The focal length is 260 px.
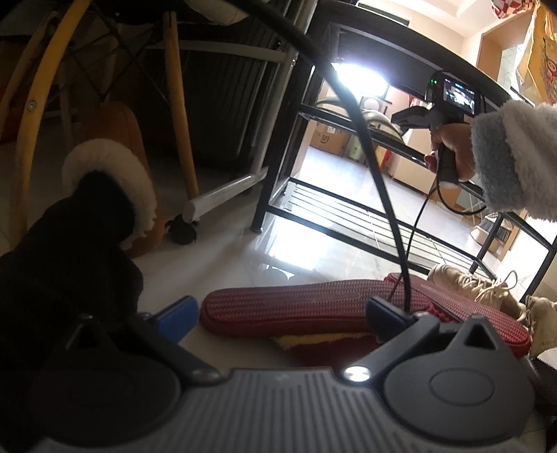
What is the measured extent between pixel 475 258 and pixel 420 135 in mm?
2142

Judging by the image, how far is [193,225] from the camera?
39.0 centimetres

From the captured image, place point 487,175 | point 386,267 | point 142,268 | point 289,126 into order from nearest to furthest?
1. point 487,175
2. point 142,268
3. point 289,126
4. point 386,267

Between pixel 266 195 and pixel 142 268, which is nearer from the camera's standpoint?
pixel 142 268

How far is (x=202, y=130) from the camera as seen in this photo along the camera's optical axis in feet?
2.019

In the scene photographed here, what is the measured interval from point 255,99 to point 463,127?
45.8cm

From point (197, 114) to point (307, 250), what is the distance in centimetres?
45.0

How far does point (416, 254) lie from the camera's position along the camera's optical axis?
69.6 centimetres

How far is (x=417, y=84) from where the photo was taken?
501 millimetres

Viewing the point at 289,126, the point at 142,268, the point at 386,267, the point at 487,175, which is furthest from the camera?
the point at 386,267

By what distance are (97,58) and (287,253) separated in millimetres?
604

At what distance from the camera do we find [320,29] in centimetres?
34.6

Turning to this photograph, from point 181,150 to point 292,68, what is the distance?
1.043 ft

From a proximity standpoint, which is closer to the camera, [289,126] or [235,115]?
[289,126]

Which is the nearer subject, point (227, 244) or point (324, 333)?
point (324, 333)

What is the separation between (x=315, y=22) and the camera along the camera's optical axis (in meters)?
0.343

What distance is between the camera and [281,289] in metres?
0.315

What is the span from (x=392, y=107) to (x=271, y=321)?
3321 millimetres

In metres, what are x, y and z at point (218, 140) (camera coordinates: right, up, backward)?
(-0.156, 0.248, -0.618)

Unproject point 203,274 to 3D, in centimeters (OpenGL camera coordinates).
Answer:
(-10.7, -5.2, -35.1)

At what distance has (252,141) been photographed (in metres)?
0.604

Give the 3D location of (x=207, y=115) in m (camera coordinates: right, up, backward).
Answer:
(-0.183, 0.313, -0.593)

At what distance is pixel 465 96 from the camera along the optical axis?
0.936 feet
